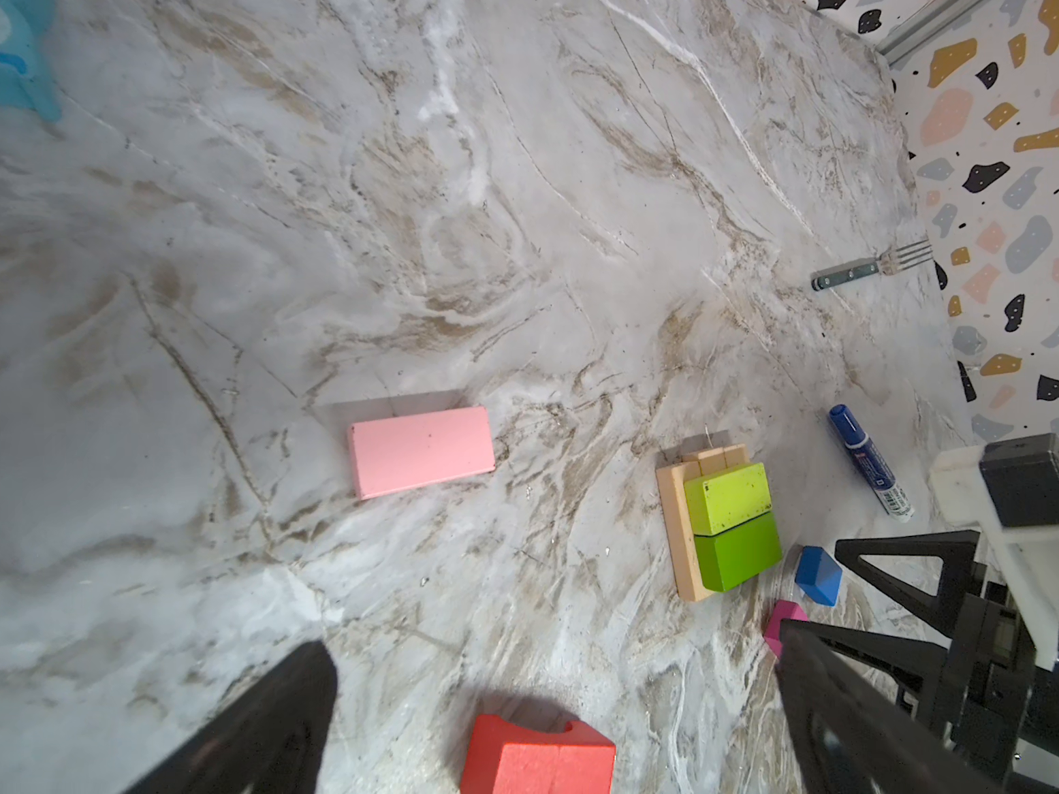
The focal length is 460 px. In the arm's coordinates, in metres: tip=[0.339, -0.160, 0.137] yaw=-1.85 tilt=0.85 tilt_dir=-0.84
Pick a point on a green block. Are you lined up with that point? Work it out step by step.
Green block: pixel (737, 553)
Spot straight below the gripper: (401, 590)
Offset right in the picture ≈ 0.187 m
Offset up in the picture ≈ 0.010 m
Picture right, in the arm's axes = (cos(yaw), sin(yaw)) = (cos(-1.85), sin(-1.85)) = (-0.276, -0.961)
Picture up, in the arm's axes = (-sin(yaw), cos(yaw)) = (0.961, -0.276)
Move = offset right × picture right + offset up × picture up = 0.187 × (-0.276, -0.961) + 0.010 × (0.961, -0.276) = (-0.042, -0.182) m
Goal = tip + move = (0.339, -0.160) + (-0.042, -0.182) = (0.297, -0.342) m
Distance to move = √((-0.042)² + (-0.182)²) = 0.187 m
Lined up (within 0.02 m)? 0.187 ≥ 0.02, so no
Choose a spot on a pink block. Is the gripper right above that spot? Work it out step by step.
Pink block: pixel (424, 449)
Spot straight below the gripper: (401, 590)
Offset right in the picture ≈ 0.001 m
Offset up in the picture ≈ 0.057 m
Picture right, in the arm's axes = (cos(yaw), sin(yaw)) = (cos(-1.85), sin(-1.85)) = (-0.276, -0.961)
Picture up, in the arm's axes = (-sin(yaw), cos(yaw)) = (0.961, -0.276)
Move = offset right × picture right + offset up × picture up = 0.001 × (-0.276, -0.961) + 0.057 × (0.961, -0.276) = (0.055, -0.017) m
Goal = tip + move = (0.339, -0.160) + (0.055, -0.017) = (0.394, -0.177) m
Distance to move = √(0.055² + (-0.017)²) = 0.058 m
Lined up (within 0.02 m)? 0.058 ≥ 0.02, so no
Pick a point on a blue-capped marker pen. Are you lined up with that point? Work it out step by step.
Blue-capped marker pen: pixel (864, 455)
Spot straight below the gripper: (401, 590)
Offset right in the picture ≈ 0.382 m
Offset up in the picture ≈ 0.078 m
Picture right, in the arm's axes = (cos(yaw), sin(yaw)) = (cos(-1.85), sin(-1.85)) = (-0.276, -0.961)
Picture up, in the arm's axes = (-sin(yaw), cos(yaw)) = (0.961, -0.276)
Move = offset right × picture right + offset up × picture up = 0.382 × (-0.276, -0.961) + 0.078 × (0.961, -0.276) = (-0.030, -0.389) m
Goal = tip + move = (0.339, -0.160) + (-0.030, -0.389) = (0.309, -0.549) m
Distance to move = √((-0.030)² + (-0.389)²) = 0.390 m
Lined up (within 0.02 m)? 0.390 ≥ 0.02, so no
